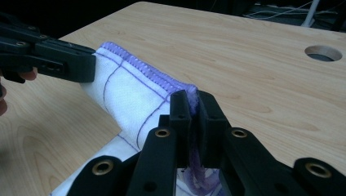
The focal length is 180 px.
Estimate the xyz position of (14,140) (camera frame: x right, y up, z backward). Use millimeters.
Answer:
(-218, -58, -243)

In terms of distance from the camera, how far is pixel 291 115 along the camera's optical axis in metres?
0.22

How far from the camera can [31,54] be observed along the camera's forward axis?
0.12 metres

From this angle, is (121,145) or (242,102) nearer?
(121,145)

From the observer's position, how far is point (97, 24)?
1.678 feet

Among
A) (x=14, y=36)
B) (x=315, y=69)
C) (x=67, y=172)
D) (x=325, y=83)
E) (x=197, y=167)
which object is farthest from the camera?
(x=315, y=69)

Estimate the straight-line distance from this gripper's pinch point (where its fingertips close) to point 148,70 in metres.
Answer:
0.03

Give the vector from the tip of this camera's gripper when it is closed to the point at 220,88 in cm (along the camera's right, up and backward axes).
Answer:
(6.3, 2.1, -15.3)

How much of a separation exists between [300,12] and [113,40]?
1990mm

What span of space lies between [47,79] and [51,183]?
0.22m

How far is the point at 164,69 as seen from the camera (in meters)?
0.31

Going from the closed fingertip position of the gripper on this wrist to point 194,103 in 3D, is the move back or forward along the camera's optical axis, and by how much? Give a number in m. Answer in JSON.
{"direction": "back", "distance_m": 0.018}

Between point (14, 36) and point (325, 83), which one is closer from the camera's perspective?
point (14, 36)

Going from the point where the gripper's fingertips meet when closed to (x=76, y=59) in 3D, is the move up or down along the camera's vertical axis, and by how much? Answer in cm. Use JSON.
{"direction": "up", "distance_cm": 3.4}

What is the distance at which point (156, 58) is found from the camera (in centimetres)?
34.5

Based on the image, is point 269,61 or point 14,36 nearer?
point 14,36

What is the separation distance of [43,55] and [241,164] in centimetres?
14.3

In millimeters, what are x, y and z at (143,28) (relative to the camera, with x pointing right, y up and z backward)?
(-75, 175, -451)

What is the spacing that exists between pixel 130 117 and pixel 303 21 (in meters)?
2.02

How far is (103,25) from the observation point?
0.50 m

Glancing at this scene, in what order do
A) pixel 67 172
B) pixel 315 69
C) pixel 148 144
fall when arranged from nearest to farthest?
1. pixel 148 144
2. pixel 67 172
3. pixel 315 69

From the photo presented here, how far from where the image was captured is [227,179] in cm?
6.9

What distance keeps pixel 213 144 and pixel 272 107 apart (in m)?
0.19

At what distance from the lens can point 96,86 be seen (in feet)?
0.43

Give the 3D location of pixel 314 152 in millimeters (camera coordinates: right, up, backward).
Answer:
(146, -57, -181)

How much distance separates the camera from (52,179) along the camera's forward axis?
19.5 cm

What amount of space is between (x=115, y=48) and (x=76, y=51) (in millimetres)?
32
